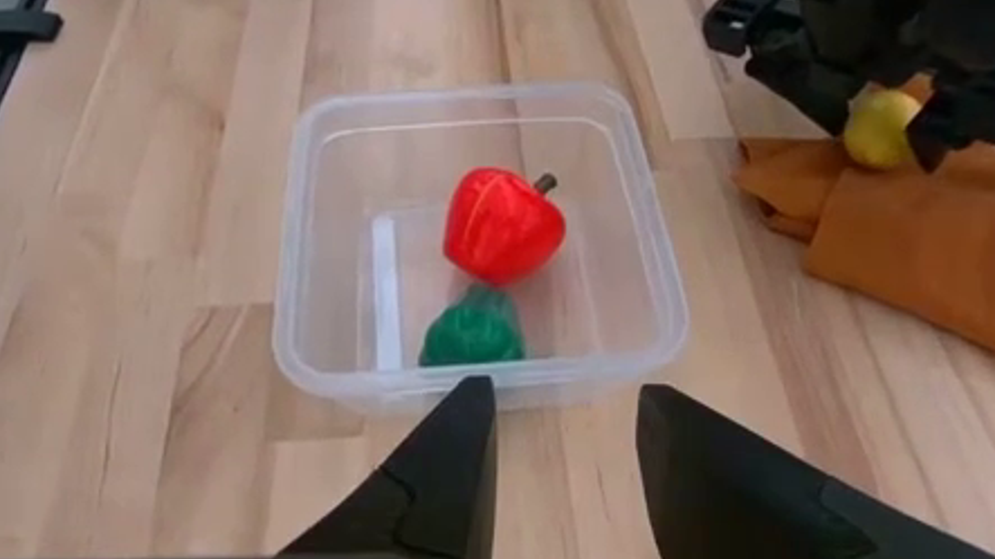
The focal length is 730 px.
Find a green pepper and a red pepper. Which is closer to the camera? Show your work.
Green pepper: at (472, 337), depth ≈ 31.7 cm
Red pepper: at (506, 223), depth ≈ 35.3 cm
Depths: 31.7 < 35.3
Closer to the camera: green pepper
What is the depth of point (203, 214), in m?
0.417
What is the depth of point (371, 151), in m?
0.388
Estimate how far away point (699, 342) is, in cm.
37.1
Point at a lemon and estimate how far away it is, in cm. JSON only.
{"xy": [881, 111], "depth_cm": 41.1}
